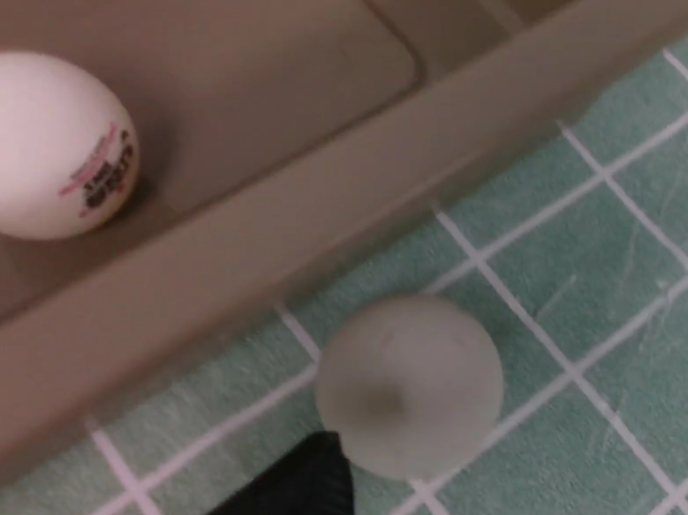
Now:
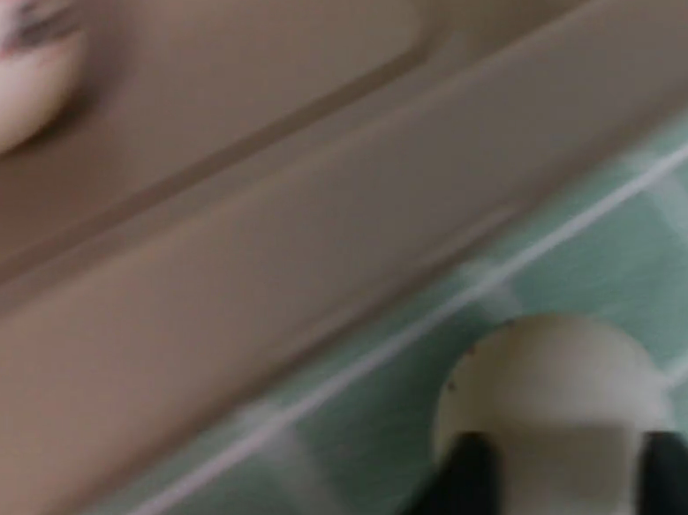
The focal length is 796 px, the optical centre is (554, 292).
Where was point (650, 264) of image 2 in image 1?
[601, 247]
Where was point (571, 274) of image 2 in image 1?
[538, 257]
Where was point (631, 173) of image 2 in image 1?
[585, 177]
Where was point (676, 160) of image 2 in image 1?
[622, 166]
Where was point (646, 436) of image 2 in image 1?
on the gripper
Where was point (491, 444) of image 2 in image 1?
on the gripper
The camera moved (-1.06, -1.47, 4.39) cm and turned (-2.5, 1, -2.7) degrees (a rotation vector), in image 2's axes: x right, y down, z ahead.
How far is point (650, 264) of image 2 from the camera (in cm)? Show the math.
Same point in image 1: (601, 247)
Lens distortion: small
Corrected for the turn = (601, 247) rotated by (2.5, -1, 2.7) degrees = (590, 214)
Disparity in x = 590 - 650 = -60 px
Pixels from centre = 590 - 554 = 36 px
Depth = (focal length * move right - pixels from centre * move ahead) / disparity = (796 * (-1.06) - 36 * 4.39) / (-60) = (-843.76 - 158.04) / (-60) = -1001.8 / (-60) = 16.7 cm
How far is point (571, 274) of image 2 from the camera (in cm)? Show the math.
Same point in image 1: (538, 257)
Lens distortion: small
Corrected for the turn = (538, 257) rotated by (2.5, -1, 2.7) degrees = (527, 221)
Disparity in y = 221 - 274 = -53 px
Pixels from centre = 221 - 292 = -71 px
Depth = (focal length * move down - pixels from centre * move ahead) / disparity = (796 * (-1.47) - (-71) * 4.39) / (-53) = (-1170.12 - (-311.69)) / (-53) = -858.43 / (-53) = 16.2 cm
